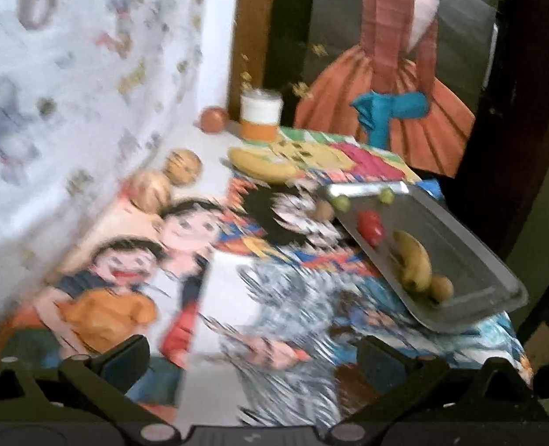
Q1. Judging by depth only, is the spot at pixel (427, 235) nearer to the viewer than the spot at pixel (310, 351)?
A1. No

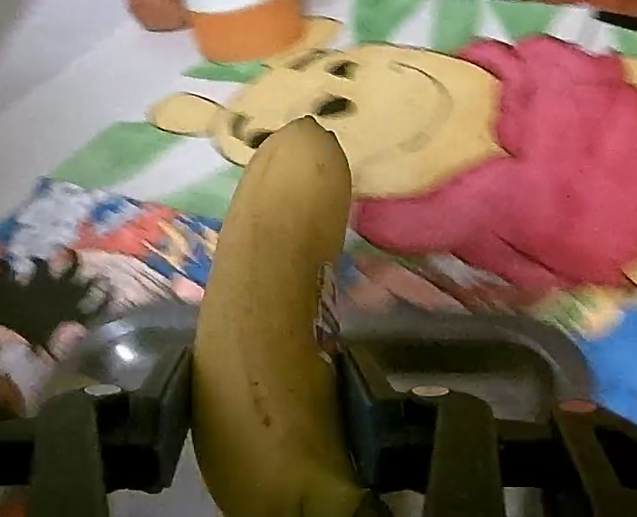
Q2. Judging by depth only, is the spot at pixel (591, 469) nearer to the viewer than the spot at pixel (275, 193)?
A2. Yes

